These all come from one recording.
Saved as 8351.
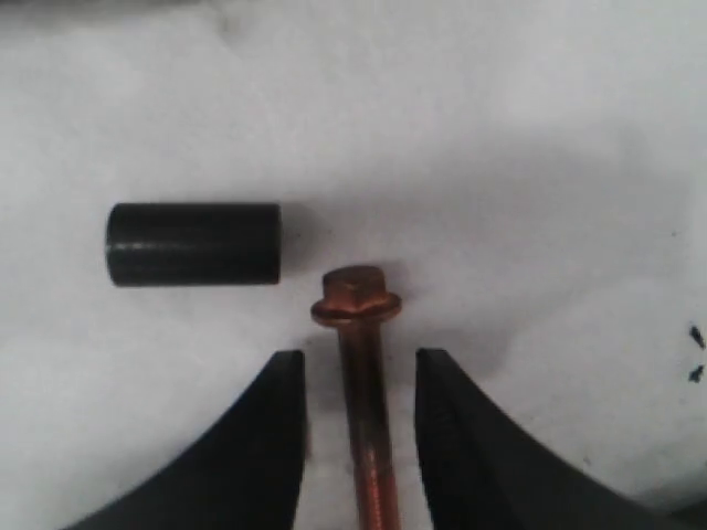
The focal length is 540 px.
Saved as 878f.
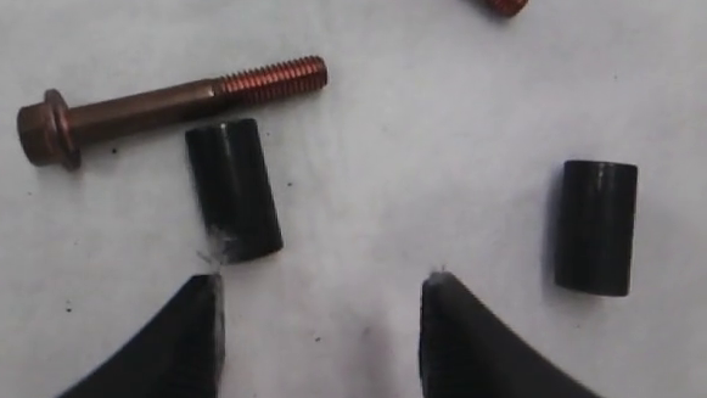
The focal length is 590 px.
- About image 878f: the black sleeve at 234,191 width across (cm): 1.8
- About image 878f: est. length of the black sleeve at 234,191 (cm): 3.4
